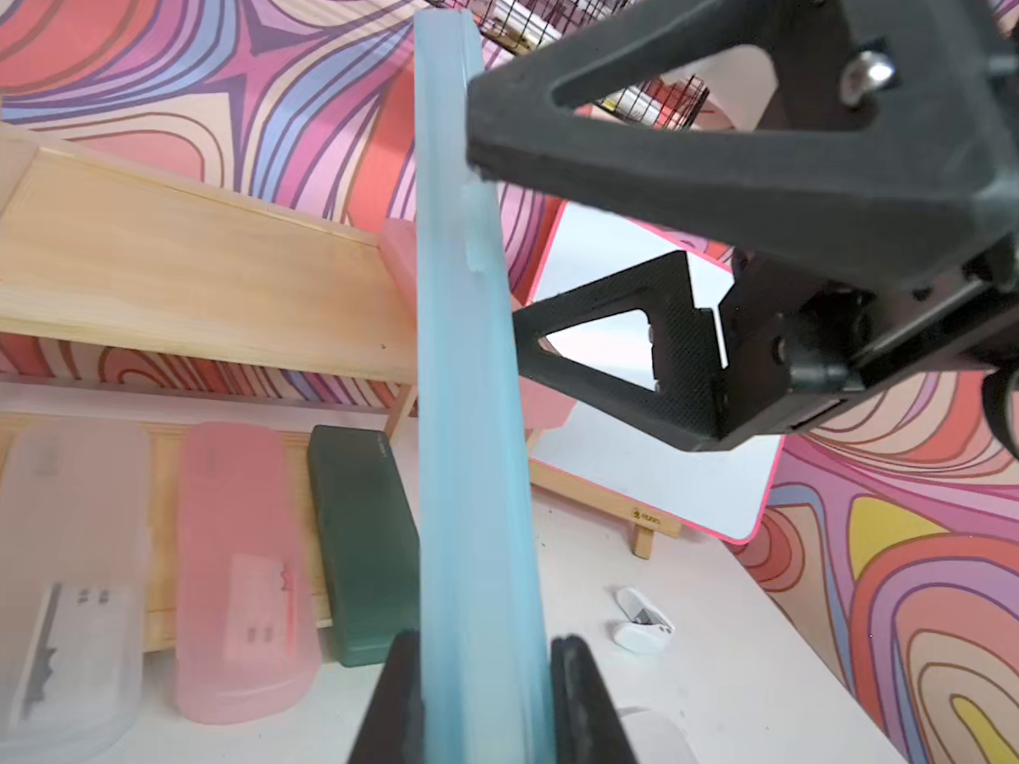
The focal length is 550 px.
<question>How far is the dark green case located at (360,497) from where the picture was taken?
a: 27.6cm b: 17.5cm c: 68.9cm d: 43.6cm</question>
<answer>d</answer>
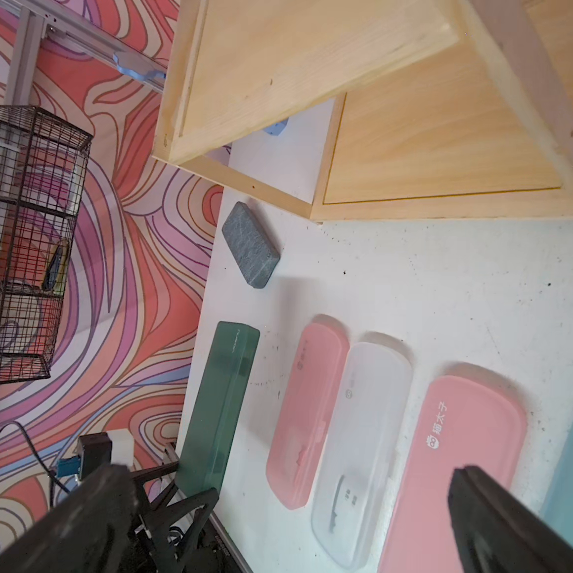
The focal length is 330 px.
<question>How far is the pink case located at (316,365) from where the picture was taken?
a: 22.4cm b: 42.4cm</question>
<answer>b</answer>
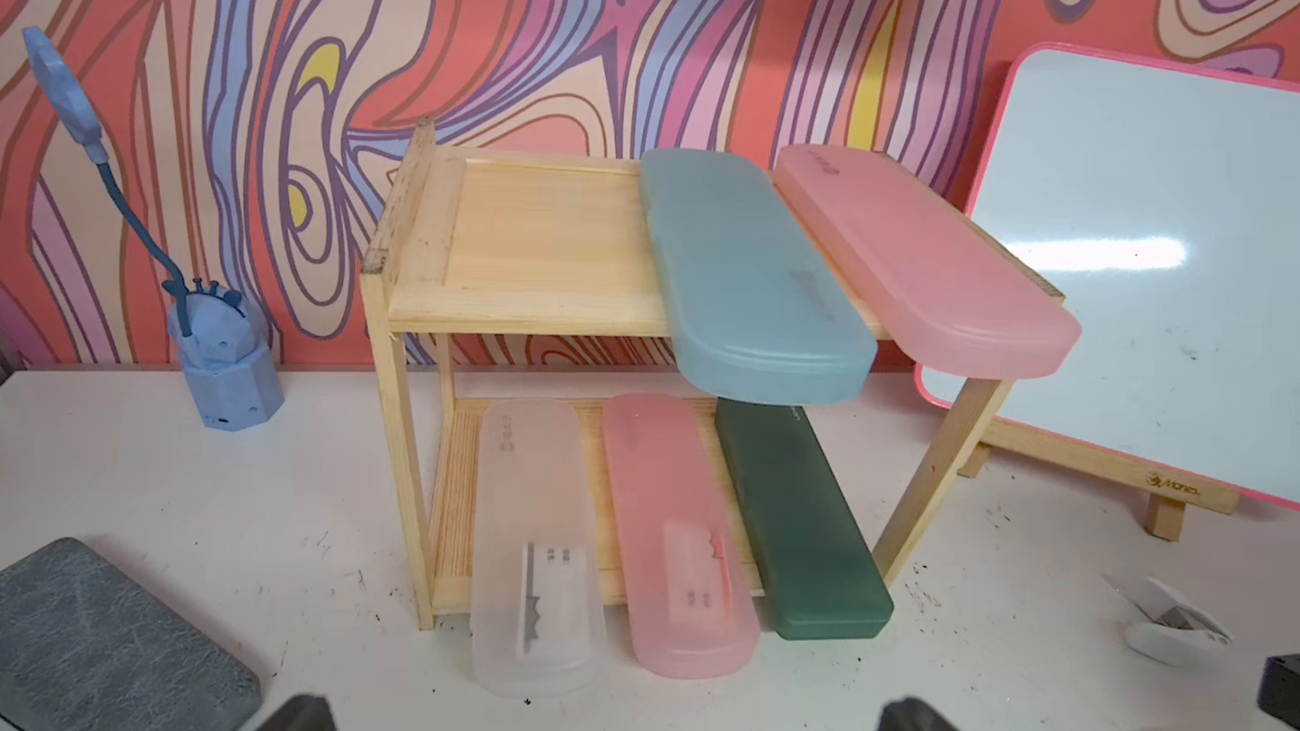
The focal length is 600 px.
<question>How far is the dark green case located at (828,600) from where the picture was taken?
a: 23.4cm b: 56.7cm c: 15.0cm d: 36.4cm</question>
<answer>d</answer>
